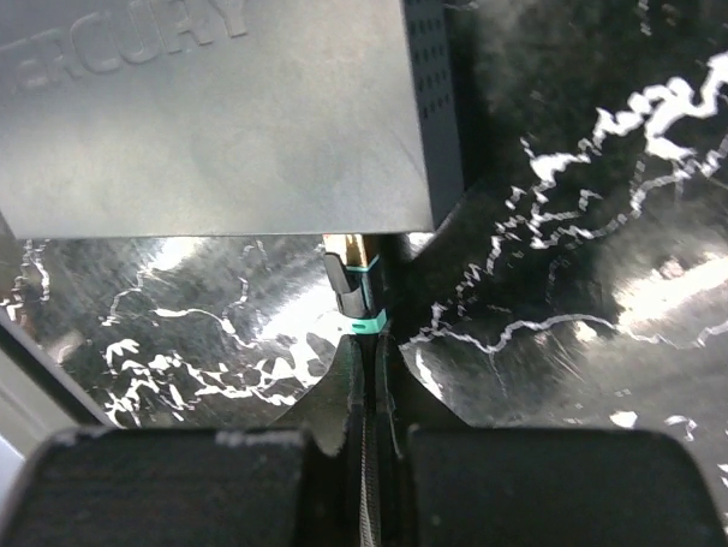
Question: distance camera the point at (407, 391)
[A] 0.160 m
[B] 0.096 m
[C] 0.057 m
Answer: [B]

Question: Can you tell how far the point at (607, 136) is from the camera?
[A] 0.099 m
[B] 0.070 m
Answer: [A]

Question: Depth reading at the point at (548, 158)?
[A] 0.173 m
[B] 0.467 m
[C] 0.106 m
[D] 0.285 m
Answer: [C]

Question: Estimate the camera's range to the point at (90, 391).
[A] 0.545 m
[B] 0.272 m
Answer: [B]

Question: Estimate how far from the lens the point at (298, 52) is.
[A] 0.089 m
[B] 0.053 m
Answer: [A]

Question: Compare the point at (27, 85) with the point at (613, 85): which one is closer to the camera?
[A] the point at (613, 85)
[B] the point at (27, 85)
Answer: [A]

